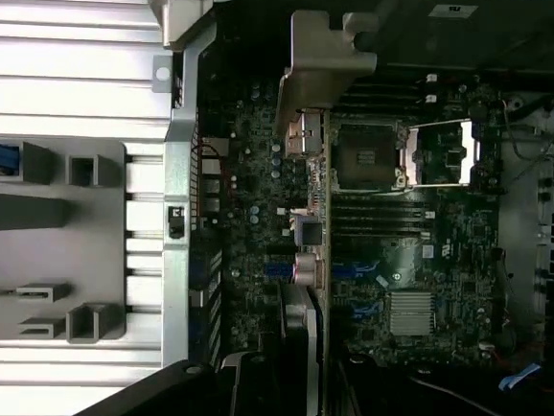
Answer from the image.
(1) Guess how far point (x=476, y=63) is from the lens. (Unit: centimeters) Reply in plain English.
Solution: Close to 37.3 cm.
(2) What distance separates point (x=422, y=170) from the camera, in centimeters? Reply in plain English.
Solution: I'd say 38.6 cm.
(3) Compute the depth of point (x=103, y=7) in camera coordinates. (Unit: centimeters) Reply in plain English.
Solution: I'd estimate 40.0 cm.
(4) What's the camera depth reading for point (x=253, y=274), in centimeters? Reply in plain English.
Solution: That's 38.1 cm.
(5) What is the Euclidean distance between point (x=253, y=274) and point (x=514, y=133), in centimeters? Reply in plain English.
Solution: Straight line: 31.8 cm.
